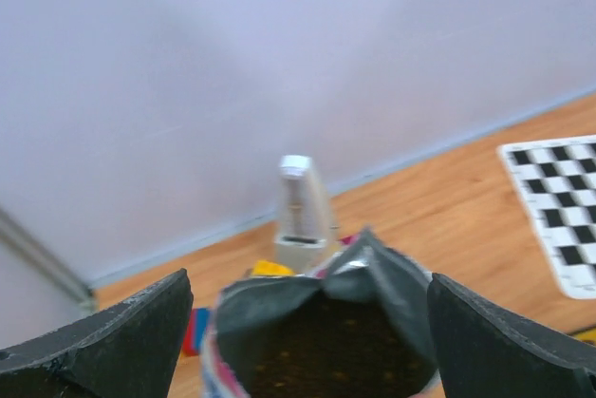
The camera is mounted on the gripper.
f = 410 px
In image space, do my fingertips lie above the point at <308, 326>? Yes.
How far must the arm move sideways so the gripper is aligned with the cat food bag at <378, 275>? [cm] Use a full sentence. Laterally, the cat food bag at <378, 275> lies away from the gripper tips by 6.2 cm right.
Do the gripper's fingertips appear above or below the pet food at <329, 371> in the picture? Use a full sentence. The gripper's fingertips appear above the pet food at <329, 371> in the picture.
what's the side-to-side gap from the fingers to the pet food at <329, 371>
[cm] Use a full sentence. Relative to the jaws, the side-to-side position of the pet food at <329, 371> is 2.2 cm right.
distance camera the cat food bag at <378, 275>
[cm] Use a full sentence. From the viewpoint of this photo, the cat food bag at <378, 275> is 38.2 cm away.
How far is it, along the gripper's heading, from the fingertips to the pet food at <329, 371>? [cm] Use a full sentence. The forward distance from the fingertips along the gripper's axis to the pet food at <329, 371> is 9.7 cm.
